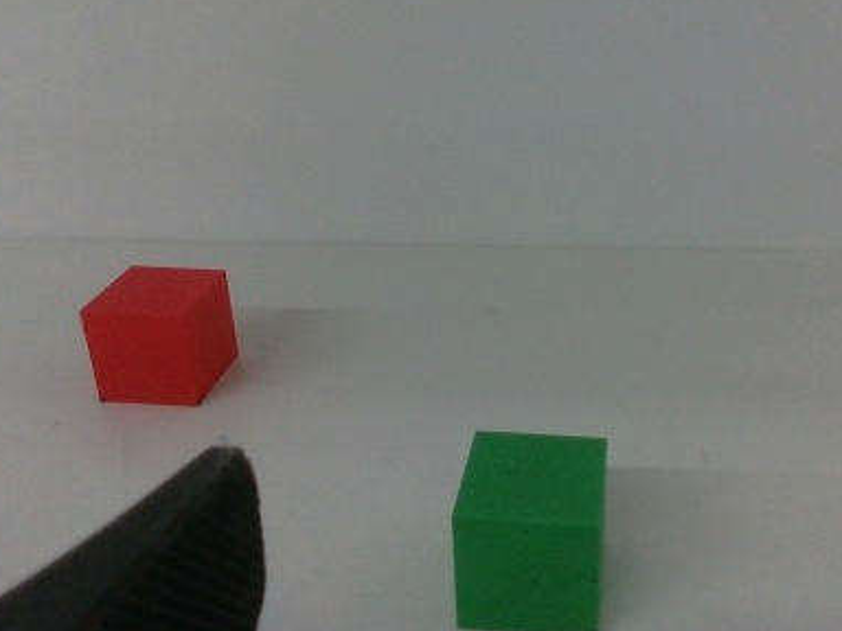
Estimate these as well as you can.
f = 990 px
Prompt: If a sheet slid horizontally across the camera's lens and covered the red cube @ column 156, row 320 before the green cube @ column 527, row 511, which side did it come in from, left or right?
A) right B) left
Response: B

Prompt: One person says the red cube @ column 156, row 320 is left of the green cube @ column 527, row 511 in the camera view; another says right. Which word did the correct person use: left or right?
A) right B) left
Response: B

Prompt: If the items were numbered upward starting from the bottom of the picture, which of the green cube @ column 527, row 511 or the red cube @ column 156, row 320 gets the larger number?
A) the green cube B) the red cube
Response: B

